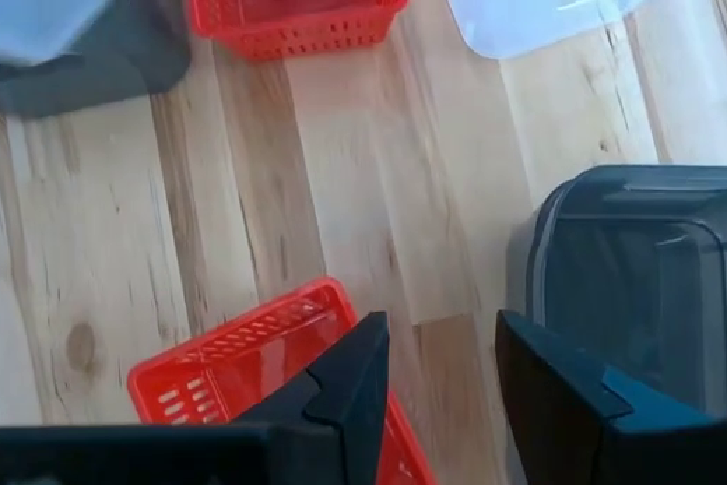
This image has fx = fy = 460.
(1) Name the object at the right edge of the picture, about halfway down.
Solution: A dark grey plastic container
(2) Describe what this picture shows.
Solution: A gripper's two dark jaws reach over a light wood-plank surface with red plastic baskets, dark grey containers and a translucent plastic item around the edges.
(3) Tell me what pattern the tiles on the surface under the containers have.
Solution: It's not tiled; it has wood-look planks.
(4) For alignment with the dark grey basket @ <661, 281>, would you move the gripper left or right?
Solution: right
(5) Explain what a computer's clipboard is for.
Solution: It temporarily holds copied or cut data so that it can be pasted elsewhere.
